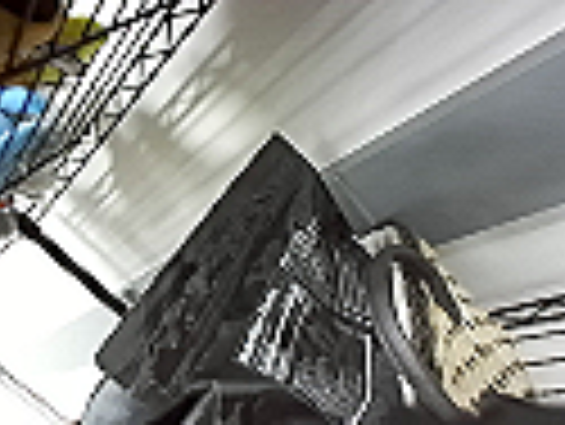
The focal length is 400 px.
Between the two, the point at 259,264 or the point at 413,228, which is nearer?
the point at 259,264

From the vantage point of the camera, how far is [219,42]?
15.55 inches

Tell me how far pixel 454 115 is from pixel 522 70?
5.4cm

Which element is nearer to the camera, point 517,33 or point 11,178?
point 517,33

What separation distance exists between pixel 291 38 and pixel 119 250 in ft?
1.81

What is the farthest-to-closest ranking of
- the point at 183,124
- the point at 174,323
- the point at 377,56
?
1. the point at 183,124
2. the point at 377,56
3. the point at 174,323

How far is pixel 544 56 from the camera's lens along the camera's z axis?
10.57 inches

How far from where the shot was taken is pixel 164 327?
21.8 cm

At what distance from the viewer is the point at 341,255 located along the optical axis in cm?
32.4

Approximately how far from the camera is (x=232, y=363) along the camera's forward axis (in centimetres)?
22.0

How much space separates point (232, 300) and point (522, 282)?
0.36 metres

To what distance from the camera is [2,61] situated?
22.7 cm

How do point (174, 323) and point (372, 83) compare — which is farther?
point (372, 83)

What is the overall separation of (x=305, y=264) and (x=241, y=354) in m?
0.09

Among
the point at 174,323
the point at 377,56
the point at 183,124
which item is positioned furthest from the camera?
the point at 183,124

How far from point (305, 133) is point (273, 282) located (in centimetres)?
19.9

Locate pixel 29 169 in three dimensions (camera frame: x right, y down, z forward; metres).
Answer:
(-0.281, -0.048, 0.434)

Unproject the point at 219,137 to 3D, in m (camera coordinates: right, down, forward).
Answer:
(-0.076, -0.090, 0.477)

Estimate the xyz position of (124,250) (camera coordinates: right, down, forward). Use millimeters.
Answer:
(-298, 73, 739)

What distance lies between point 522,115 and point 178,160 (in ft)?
1.31

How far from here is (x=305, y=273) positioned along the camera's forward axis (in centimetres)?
28.9

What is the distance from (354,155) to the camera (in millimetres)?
395

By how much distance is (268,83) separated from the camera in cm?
39.9
